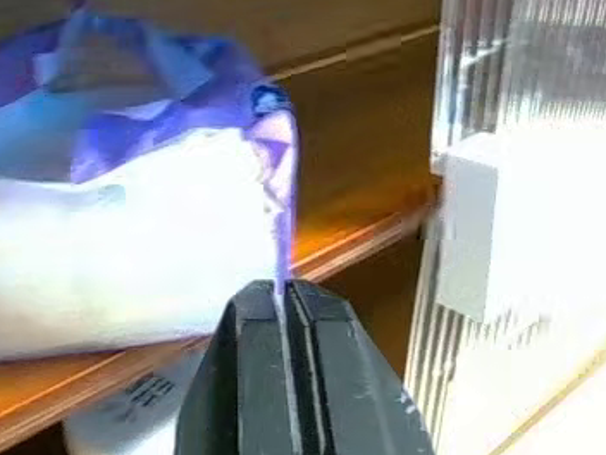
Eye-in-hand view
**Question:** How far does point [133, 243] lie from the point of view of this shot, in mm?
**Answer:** 150mm

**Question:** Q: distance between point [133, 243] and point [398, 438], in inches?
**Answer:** 3.6in

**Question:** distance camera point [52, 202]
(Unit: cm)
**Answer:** 14.2cm

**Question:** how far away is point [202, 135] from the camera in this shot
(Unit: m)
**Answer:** 0.154m

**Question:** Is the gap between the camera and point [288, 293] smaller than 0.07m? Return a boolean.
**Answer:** False

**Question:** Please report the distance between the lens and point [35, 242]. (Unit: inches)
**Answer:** 5.7in

